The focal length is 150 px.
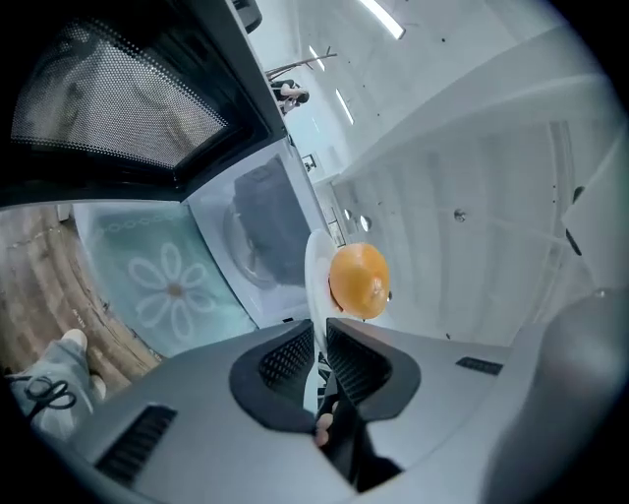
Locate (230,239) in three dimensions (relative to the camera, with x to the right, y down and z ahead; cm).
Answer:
(-18.1, -2.3, 29.1)

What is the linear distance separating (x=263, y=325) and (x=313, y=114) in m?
5.47

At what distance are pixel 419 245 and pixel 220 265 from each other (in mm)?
4377

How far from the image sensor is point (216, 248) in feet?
0.86

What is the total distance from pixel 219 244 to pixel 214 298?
4.21 inches

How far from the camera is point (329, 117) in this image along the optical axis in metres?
3.69

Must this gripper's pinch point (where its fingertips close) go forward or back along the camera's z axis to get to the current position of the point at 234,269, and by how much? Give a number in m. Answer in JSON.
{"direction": "forward", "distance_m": 0.168}

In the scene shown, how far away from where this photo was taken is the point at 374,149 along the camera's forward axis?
191.3 cm

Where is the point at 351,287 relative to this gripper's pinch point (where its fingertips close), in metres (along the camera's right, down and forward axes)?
(0.025, -0.019, 0.023)

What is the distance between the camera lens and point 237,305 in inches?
11.89

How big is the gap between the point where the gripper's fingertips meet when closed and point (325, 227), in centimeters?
16.4

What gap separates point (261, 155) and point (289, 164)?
0.168ft

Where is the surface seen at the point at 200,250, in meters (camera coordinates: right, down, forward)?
(-0.230, 0.000, 0.255)

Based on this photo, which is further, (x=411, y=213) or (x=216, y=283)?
(x=411, y=213)

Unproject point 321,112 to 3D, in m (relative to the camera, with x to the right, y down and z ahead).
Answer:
(0.194, -4.238, 3.606)

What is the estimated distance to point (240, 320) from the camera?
0.960ft

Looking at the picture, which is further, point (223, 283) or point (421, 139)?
point (421, 139)

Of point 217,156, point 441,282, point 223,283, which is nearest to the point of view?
point 217,156

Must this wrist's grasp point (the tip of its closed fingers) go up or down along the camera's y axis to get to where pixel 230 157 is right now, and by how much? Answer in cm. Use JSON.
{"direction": "up", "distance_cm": 19.6}

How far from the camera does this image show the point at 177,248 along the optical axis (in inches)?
8.07

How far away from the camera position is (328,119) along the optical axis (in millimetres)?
3725

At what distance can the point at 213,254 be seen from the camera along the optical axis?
264 millimetres

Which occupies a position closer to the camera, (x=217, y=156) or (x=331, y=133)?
(x=217, y=156)

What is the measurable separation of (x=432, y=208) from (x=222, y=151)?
3.65m

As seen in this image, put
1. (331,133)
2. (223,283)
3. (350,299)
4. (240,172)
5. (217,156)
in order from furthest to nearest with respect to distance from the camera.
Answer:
(331,133) > (223,283) > (240,172) > (217,156) > (350,299)

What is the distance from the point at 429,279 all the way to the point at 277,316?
4.60 metres

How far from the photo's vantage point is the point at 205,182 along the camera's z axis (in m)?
0.22
